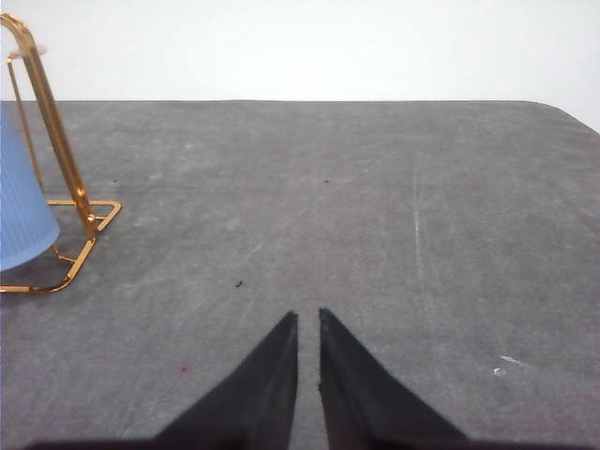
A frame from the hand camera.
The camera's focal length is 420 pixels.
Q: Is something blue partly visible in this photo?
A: Yes, something blue is.
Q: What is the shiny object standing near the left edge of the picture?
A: It is a gold-coloured metal stand or rack.
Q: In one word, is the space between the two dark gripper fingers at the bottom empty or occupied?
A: Empty
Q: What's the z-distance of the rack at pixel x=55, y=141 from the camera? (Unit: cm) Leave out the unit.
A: 30.3
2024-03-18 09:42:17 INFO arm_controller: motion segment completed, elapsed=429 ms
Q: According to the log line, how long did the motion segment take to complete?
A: The motion segment took 429 ms to complete.
